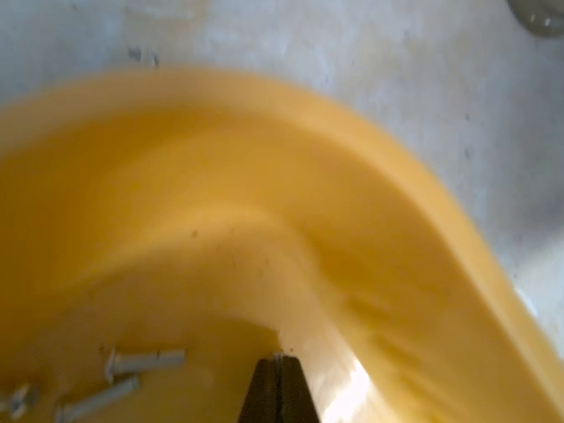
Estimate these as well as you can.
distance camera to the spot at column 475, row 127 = 12 cm.
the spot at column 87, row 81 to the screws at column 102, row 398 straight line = 10 cm.
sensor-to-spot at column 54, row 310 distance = 9 cm.
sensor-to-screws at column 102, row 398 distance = 9 cm.
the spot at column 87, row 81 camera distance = 10 cm.
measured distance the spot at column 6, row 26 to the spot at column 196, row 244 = 9 cm.
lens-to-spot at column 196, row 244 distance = 10 cm.
